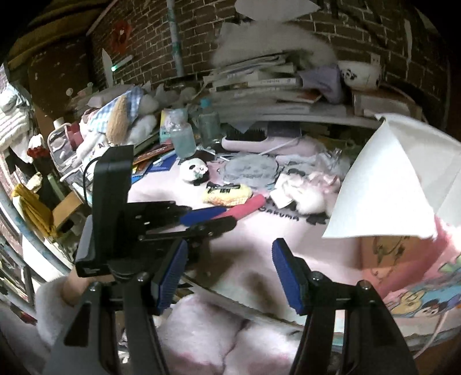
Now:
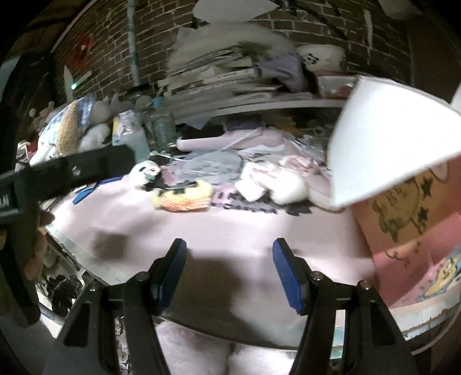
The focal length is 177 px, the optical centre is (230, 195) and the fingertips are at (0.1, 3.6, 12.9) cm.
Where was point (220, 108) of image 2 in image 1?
[263, 114]
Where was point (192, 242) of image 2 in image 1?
[230, 234]
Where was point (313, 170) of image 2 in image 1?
[334, 188]
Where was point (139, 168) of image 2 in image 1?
[189, 165]
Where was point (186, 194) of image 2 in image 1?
[230, 193]
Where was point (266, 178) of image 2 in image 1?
[294, 192]
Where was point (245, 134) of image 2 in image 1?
[283, 143]
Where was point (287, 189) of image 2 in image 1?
[309, 203]
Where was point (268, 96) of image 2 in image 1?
[307, 109]
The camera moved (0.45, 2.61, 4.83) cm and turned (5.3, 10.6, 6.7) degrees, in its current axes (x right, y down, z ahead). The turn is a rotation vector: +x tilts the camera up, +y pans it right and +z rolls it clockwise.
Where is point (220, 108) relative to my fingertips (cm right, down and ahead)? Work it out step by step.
Same point in image 1: (263, 114)
Lens distortion: small
Without the rotation = (263, 114) rotated by (-5.3, -10.6, -6.7) degrees = (221, 133)
Parallax in y = 133 - 108 = 25 px
Pixels from centre = 133 - 195 = -62 px
Depth = (focal length × move down - pixels from centre × move ahead) / parallax = (177 × 2.61 - (-62) × 4.83) / 25 = (461.97 - (-299.46)) / 25 = 761.43 / 25 = 30.5 cm
Right of the camera ≈ -1.8 cm
Down from the camera ≈ -16.4 cm
Offset = (right, down, depth) - fingertips = (-1.8, -16.4, 30.5) - (0.1, 3.6, 12.9) = (-1.9, -20.0, 17.6) cm
Would closing now pinch that exact spot? no
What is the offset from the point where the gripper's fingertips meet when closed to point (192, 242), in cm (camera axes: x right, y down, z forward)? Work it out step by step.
Same point in image 1: (230, 234)
Lens distortion: too large to triangulate
Depth ≈ 15.5 cm
Right of the camera ≈ -3.4 cm
Down from the camera ≈ 4.3 cm
Offset = (right, down, depth) - fingertips = (-3.4, 4.3, 15.5) - (0.1, 3.6, 12.9) = (-3.5, 0.7, 2.6) cm
Would closing now pinch that exact spot? no
